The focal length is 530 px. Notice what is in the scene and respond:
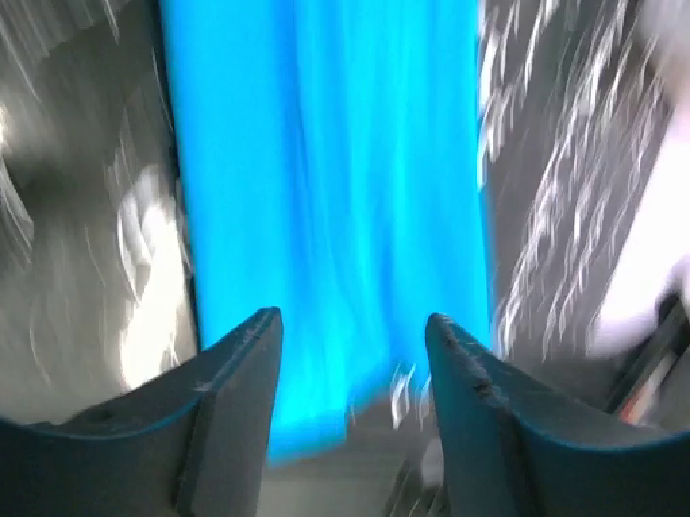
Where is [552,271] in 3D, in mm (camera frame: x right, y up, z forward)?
(220, -14, 550)

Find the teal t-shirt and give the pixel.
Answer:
(324, 150)

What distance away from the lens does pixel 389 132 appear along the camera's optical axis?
324mm

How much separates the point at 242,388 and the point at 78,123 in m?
0.158

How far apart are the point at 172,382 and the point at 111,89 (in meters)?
0.165

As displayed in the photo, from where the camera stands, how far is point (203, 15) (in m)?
0.229

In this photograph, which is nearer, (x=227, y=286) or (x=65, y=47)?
(x=65, y=47)

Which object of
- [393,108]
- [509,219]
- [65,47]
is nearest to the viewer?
[65,47]

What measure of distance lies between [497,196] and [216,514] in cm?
39.4

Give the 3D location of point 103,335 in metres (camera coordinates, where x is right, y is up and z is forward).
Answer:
(-0.107, -0.034, 0.235)

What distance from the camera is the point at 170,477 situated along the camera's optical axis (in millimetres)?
66

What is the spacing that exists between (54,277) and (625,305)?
744 millimetres

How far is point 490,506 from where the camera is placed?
78 mm

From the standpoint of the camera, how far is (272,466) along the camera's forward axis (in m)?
0.324

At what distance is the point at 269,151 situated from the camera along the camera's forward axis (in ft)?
0.874

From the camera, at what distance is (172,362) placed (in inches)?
10.29

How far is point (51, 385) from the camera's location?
0.224 m

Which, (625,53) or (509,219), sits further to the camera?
(625,53)
